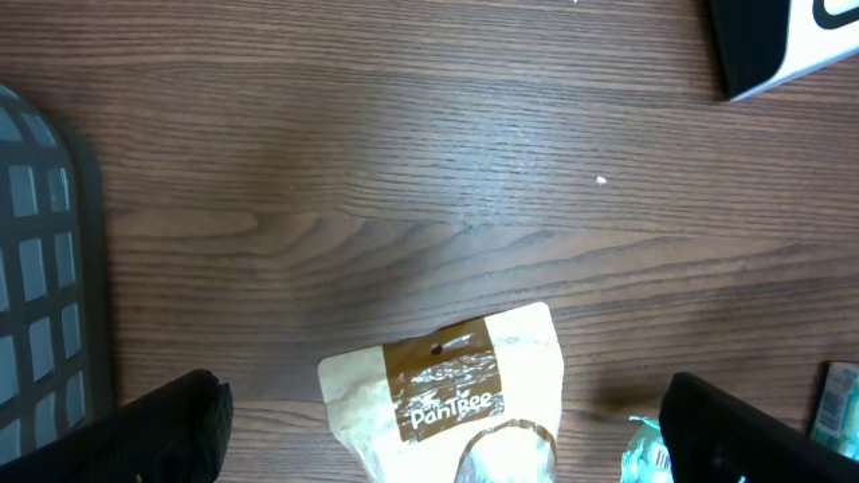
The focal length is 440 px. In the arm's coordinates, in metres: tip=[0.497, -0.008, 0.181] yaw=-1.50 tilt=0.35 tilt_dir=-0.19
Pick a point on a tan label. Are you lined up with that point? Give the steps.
Tan label: at (443, 362)
Spot straight below the gripper: (402, 260)
Gap right in the picture: about 0.026 m
Gap up in the picture: about -0.063 m
Picture right, in the arm's axes = (cos(yaw), sin(yaw)) = (cos(-1.50), sin(-1.50)) = (0.071, -0.997)
Picture up, in the arm's axes = (-sin(yaw), cos(yaw)) = (0.997, 0.071)
Move = gap right * picture right + gap up * picture up = 0.026 * (0.071, -0.997) + (-0.063) * (0.997, 0.071) = (-0.061, -0.030) m
Target = tip + move = (0.497, -0.008) + (-0.061, -0.030) = (0.436, -0.038) m
Distance to move = sqrt((-0.061)^2 + (-0.030)^2) = 0.068 m
Lined up (within 0.02 m)? 0.068 >= 0.02, so no
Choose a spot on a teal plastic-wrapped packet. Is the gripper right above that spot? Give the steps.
Teal plastic-wrapped packet: at (646, 462)
Spot straight below the gripper: (402, 260)
Gap right in the picture: about 0.157 m
Gap up in the picture: about -0.129 m
Picture right, in the arm's axes = (cos(yaw), sin(yaw)) = (cos(-1.50), sin(-1.50)) = (0.071, -0.997)
Picture up, in the arm's axes = (-sin(yaw), cos(yaw)) = (0.997, 0.071)
Move = gap right * picture right + gap up * picture up = 0.157 * (0.071, -0.997) + (-0.129) * (0.997, 0.071) = (-0.117, -0.166) m
Target = tip + move = (0.497, -0.008) + (-0.117, -0.166) = (0.380, -0.174) m
Distance to move = sqrt((-0.117)^2 + (-0.166)^2) = 0.203 m
Lined up (within 0.02 m)? 0.203 >= 0.02, so no
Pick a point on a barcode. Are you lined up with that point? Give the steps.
Barcode: at (830, 416)
Spot straight below the gripper: (402, 260)
Gap right in the picture: about 0.299 m
Gap up in the picture: about -0.109 m
Picture right, in the arm's axes = (cos(yaw), sin(yaw)) = (cos(-1.50), sin(-1.50)) = (0.071, -0.997)
Picture up, in the arm's axes = (-sin(yaw), cos(yaw)) = (0.997, 0.071)
Move = gap right * picture right + gap up * picture up = 0.299 * (0.071, -0.997) + (-0.109) * (0.997, 0.071) = (-0.087, -0.306) m
Target = tip + move = (0.497, -0.008) + (-0.087, -0.306) = (0.410, -0.314) m
Distance to move = sqrt((-0.087)^2 + (-0.306)^2) = 0.318 m
Lined up (within 0.02 m)? 0.318 >= 0.02, so no
